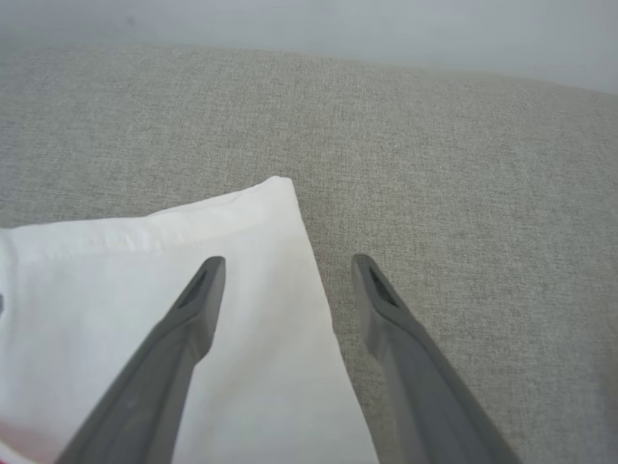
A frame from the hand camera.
Could you tell me how far apart pixel (x=145, y=172) and pixel (x=43, y=60) really are (inches)? Return JSON.
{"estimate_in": 5.0}
Need to know the nearer one: pixel (x=304, y=314) or pixel (x=43, y=60). Return JSON.
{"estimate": "pixel (x=304, y=314)"}
quick check: pixel (x=183, y=170) or pixel (x=577, y=70) closer to cam? Return JSON.
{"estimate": "pixel (x=183, y=170)"}
depth from camera for pixel (x=601, y=224)
I need it in inches. Return JSON.
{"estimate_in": 6.7}
quick q: pixel (x=354, y=83) farther from cam than pixel (x=145, y=172)? Return JSON.
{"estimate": true}
